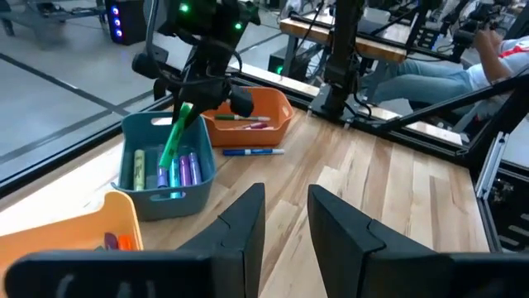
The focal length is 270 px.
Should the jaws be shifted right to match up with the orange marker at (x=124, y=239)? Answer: Nope.
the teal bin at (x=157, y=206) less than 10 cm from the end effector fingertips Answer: Nope.
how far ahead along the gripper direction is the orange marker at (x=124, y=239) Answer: About 20.2 cm.
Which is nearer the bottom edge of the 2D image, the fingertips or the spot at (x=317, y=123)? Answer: The fingertips.
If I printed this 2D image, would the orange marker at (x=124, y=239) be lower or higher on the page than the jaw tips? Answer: Lower.
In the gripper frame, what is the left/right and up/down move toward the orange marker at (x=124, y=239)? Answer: 20.4 cm to the left, 18.1 cm down.
